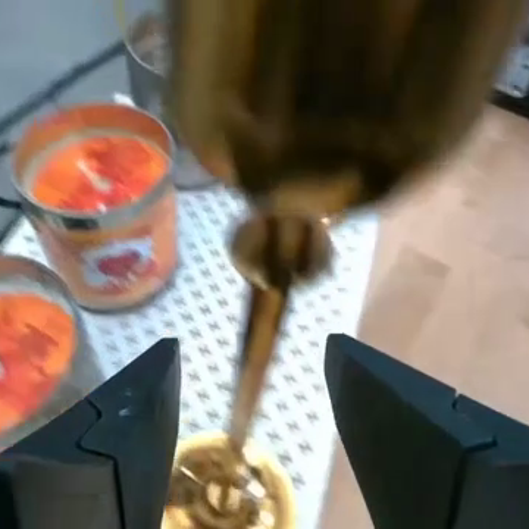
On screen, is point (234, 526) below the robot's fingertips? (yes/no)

yes

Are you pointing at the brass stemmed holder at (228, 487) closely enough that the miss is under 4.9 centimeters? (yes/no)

no

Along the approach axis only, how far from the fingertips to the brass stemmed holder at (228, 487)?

6.7 centimeters

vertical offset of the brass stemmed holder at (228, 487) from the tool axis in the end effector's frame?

10.7 centimeters down

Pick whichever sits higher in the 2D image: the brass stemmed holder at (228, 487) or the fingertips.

the fingertips

